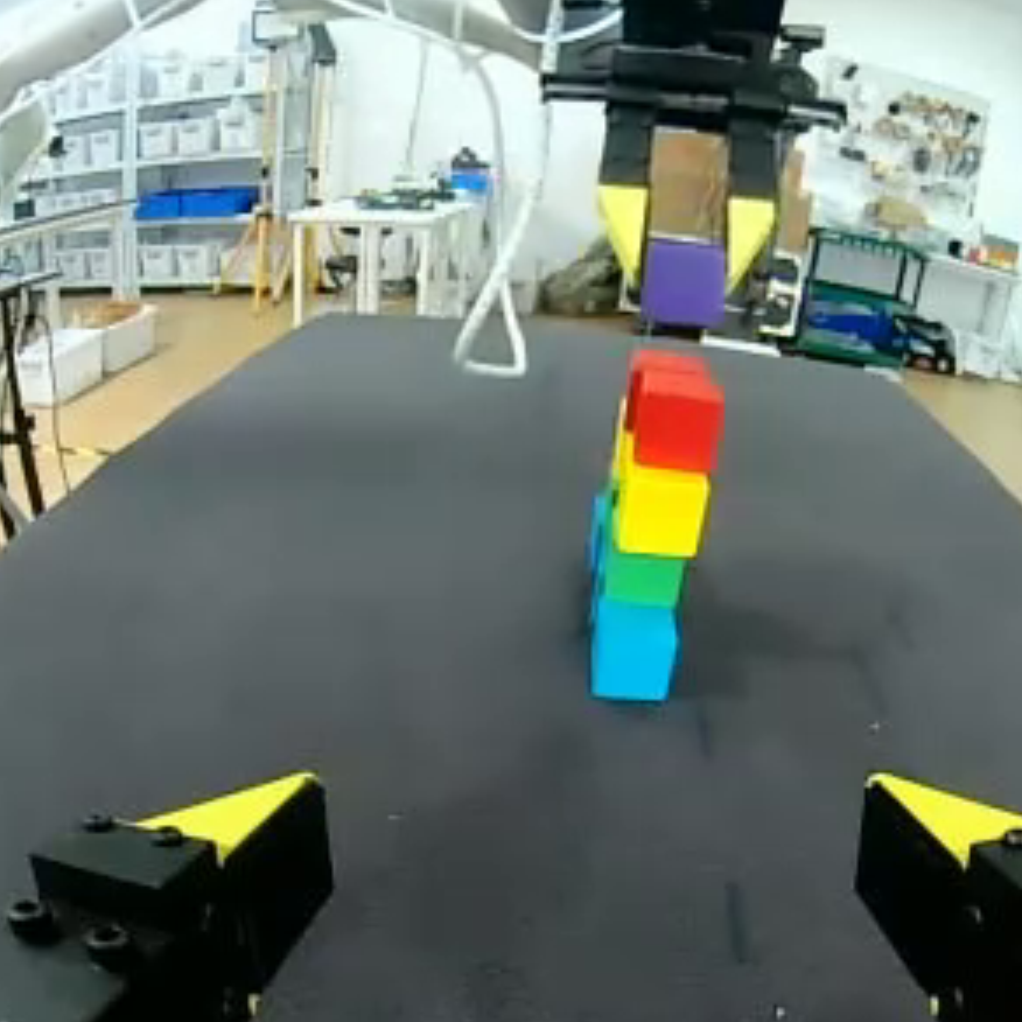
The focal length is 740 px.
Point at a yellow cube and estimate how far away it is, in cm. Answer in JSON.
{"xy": [656, 502], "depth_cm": 27.7}
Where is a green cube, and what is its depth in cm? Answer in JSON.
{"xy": [635, 579], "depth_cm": 28.8}
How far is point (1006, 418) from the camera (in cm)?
362.4
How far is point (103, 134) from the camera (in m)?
3.521
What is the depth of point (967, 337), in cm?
437.7
